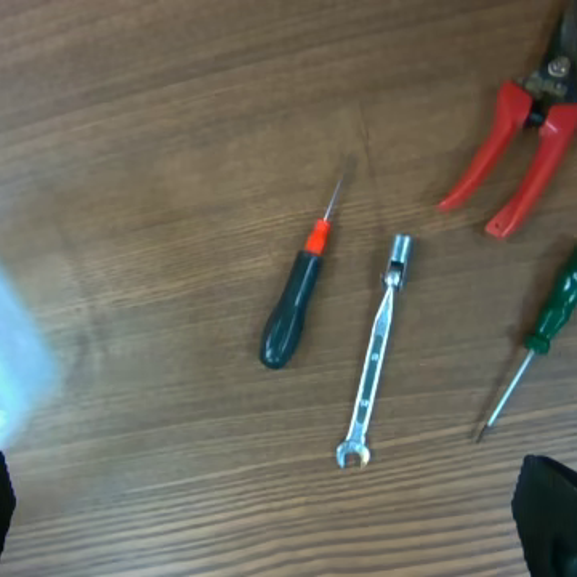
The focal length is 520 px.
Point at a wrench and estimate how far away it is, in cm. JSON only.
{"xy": [353, 446], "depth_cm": 32.1}
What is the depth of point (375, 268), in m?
0.337
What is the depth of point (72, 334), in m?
0.359
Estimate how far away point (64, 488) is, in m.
0.345
